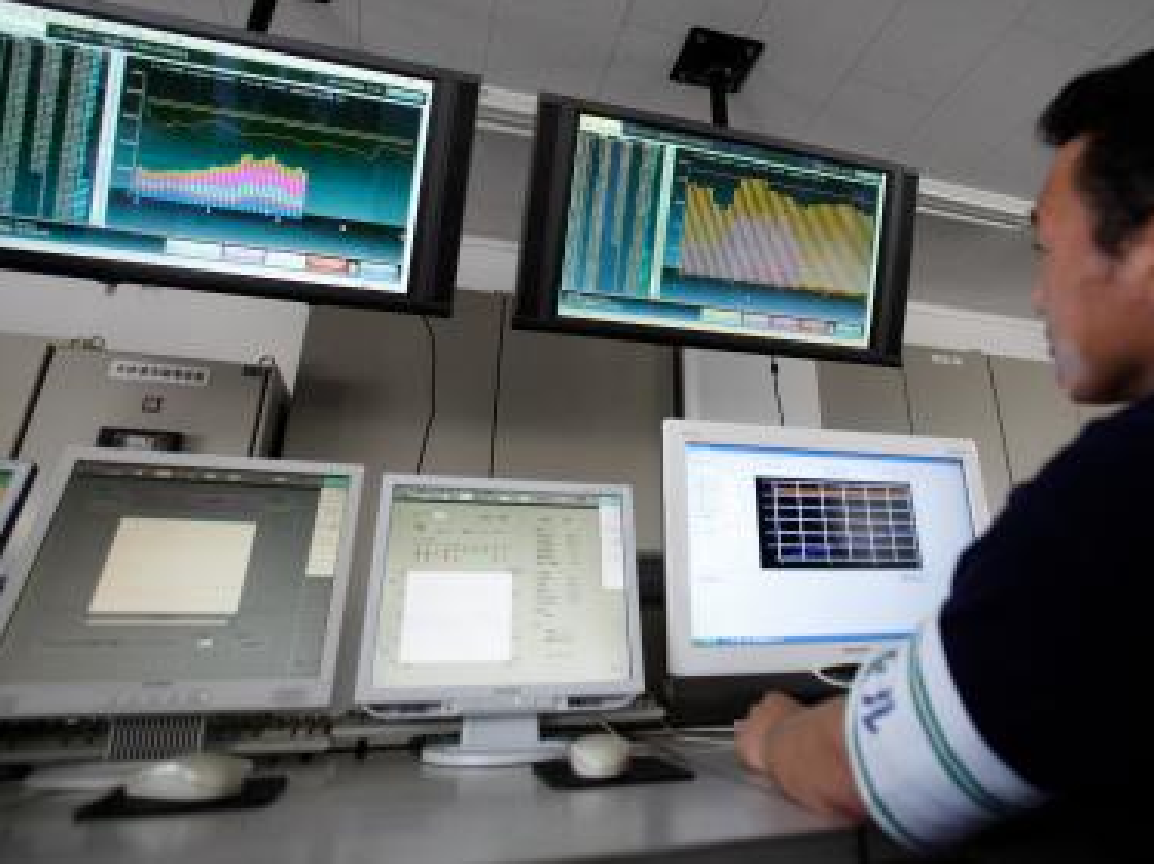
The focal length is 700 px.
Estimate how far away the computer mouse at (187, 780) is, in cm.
72.5
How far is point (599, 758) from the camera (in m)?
0.844
